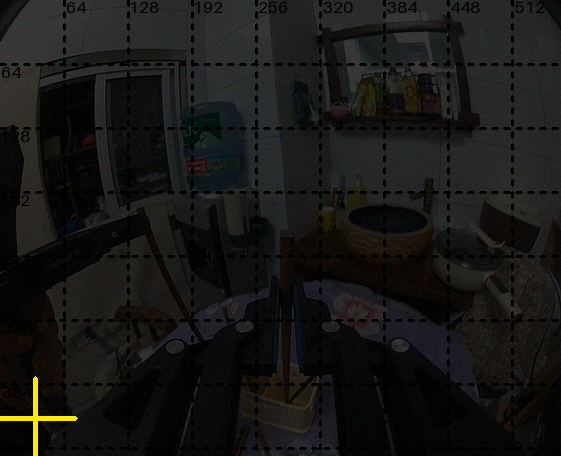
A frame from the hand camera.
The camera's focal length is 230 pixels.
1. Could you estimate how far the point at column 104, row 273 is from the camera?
0.807 m
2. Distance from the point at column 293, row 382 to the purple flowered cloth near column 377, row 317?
0.325 m
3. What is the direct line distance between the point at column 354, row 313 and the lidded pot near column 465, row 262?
0.372 m
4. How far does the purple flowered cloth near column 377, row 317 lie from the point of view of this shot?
0.528 m
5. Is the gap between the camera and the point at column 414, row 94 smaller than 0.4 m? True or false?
False
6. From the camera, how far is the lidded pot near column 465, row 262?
0.497 m
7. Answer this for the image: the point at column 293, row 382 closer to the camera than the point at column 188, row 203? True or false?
True
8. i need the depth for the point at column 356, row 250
0.800 m
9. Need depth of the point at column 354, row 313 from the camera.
0.569 m
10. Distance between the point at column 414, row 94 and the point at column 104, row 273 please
1.598 m
